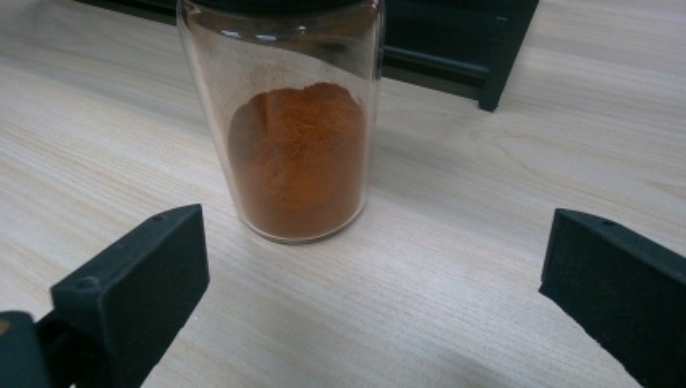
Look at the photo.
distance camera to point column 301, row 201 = 15.8 cm.
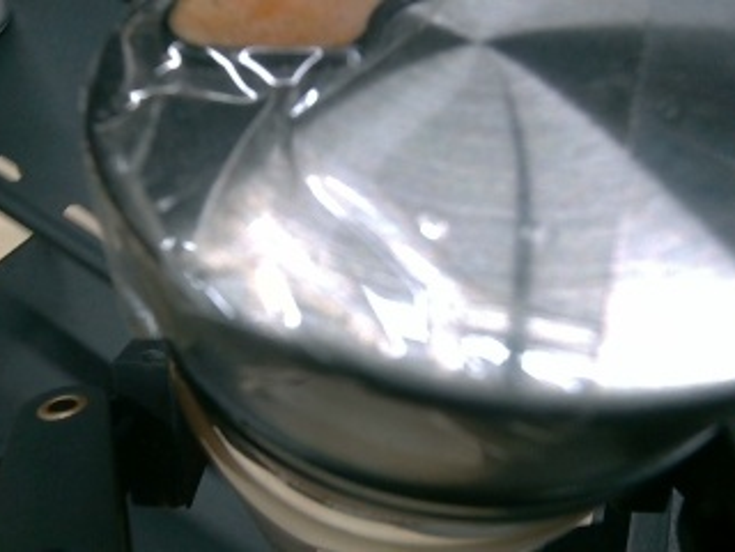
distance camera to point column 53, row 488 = 5.6 cm.
